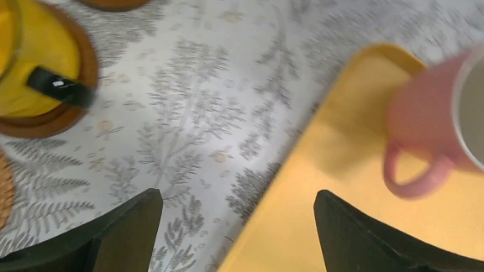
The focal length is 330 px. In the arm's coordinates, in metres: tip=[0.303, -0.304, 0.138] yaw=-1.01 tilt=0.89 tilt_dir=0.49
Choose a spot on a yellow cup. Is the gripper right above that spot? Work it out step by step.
Yellow cup: pixel (27, 60)
Where the gripper would land: (226, 177)
Error right in the picture ≈ -0.112 m
Error up in the picture ≈ 0.070 m
Picture right, in the arm's axes = (cos(yaw), sin(yaw)) = (cos(-1.01), sin(-1.01)) = (0.532, -0.847)
Picture up, in the arm's axes = (-sin(yaw), cos(yaw)) = (0.847, 0.532)
Move = error right × picture right + error up × picture up = -0.112 × (0.532, -0.847) + 0.070 × (0.847, 0.532) = (0.000, 0.132) m
Target = tip + move = (0.303, -0.304) + (0.000, 0.132) = (0.303, -0.172) m
Distance to move = √(0.000² + 0.132²) = 0.132 m
Lined up (within 0.02 m)? 0.132 ≥ 0.02, so no
